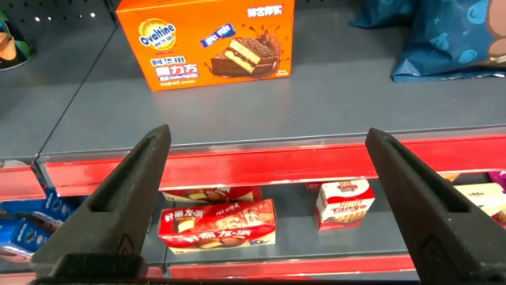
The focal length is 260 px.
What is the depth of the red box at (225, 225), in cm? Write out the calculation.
Physical size ≈ 24.0 cm
Opposite edges: (158, 232), (275, 221)
Size in pixels = √((275 − 158)² + (232 − 221)²) = 118 px
Depth = focal length × physical size ÷ size in pixels = 260 × 24.0 ÷ 118 = 52.9 cm
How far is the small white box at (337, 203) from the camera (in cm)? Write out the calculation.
Physical size ≈ 12.4 cm
Opposite edges: (316, 207), (374, 197)
Size in pixels = √((374 − 316)² + (207 − 197)²) = 59 px
Depth = focal length × physical size ÷ size in pixels = 260 × 12.4 ÷ 59 = 54.6 cm
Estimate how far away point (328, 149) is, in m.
0.26
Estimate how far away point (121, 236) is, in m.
0.07
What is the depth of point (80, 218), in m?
0.07
